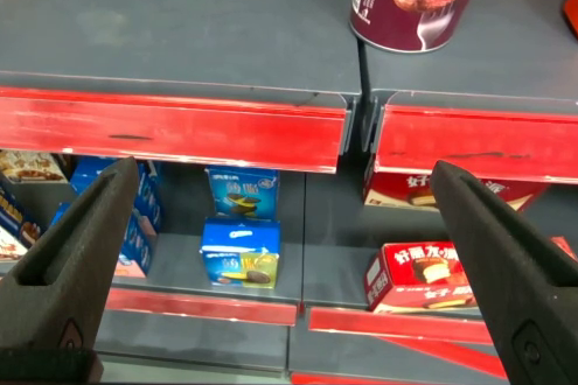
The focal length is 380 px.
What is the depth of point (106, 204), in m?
0.10
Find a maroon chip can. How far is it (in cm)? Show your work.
Location: (408, 4)
Opposite edges: (352, 12), (461, 12)
Size in the image = 461 - 352 = 109 px
Real size ≈ 6.2 cm
Depth = focal length · real size / size in the image = 380 · 6.2 / 109 = 21.6 cm
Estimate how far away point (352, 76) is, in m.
0.22
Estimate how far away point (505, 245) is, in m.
0.09
